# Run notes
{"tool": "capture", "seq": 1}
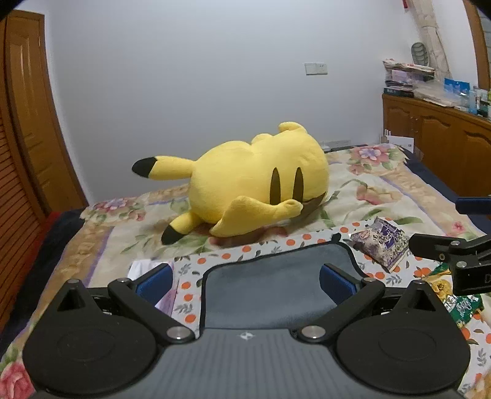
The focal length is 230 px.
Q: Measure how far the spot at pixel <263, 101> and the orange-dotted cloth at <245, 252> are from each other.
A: I'd say 1282 millimetres.
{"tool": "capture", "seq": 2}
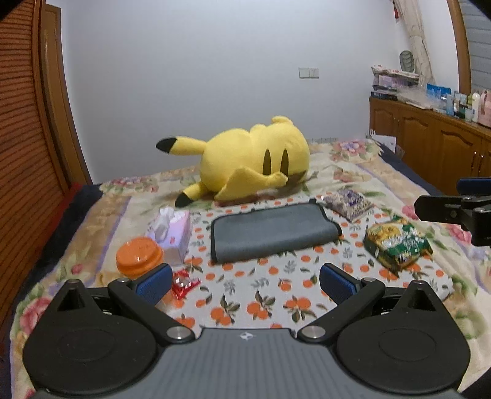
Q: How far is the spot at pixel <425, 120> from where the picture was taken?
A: It's 1106 millimetres away.
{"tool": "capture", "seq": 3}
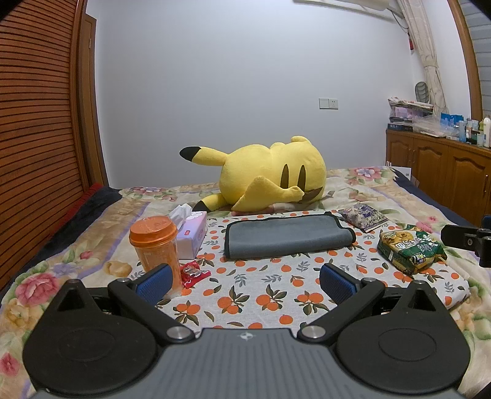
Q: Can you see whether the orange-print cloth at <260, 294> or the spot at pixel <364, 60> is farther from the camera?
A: The spot at pixel <364, 60>.
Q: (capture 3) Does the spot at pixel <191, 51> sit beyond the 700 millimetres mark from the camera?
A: yep
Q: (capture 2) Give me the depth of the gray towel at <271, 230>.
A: The gray towel at <271, 230> sits about 553 millimetres away.
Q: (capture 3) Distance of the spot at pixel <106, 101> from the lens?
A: Looks like 1559 millimetres.
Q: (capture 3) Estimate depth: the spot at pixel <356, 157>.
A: The camera is 1855 millimetres from the spot at pixel <356, 157>.
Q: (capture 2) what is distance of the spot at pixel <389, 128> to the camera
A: Close to 1549 millimetres.
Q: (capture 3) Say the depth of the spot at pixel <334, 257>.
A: 470 millimetres, roughly.
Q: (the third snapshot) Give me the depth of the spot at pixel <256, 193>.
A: Depth: 710 millimetres.
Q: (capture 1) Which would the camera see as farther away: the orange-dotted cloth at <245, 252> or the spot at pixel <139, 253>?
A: I think the spot at pixel <139, 253>.
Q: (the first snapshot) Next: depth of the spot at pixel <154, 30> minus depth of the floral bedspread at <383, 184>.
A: It's 368 millimetres deeper.
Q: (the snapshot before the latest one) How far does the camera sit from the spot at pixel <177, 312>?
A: The camera is 385 millimetres from the spot at pixel <177, 312>.
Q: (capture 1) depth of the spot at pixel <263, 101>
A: It's 1460 millimetres away.
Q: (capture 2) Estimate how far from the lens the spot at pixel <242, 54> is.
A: Close to 1426 millimetres.
